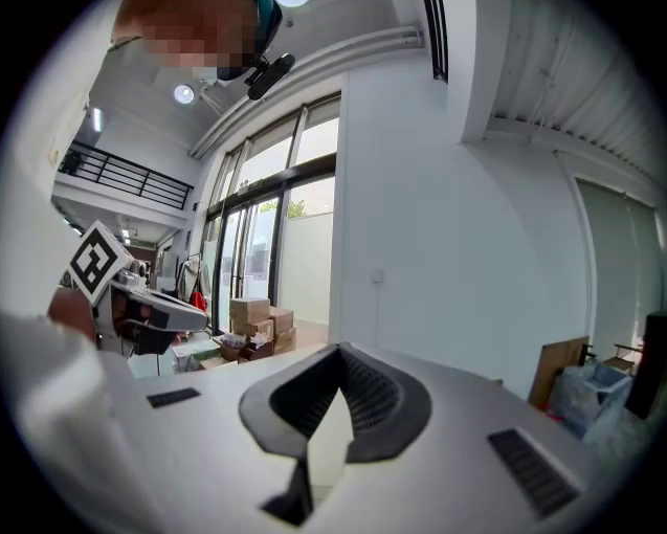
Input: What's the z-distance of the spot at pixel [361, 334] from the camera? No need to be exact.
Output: 1.1 metres.
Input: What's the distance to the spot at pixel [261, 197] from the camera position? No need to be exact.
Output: 2.3 metres.
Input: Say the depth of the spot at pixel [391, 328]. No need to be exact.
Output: 1.0 metres.
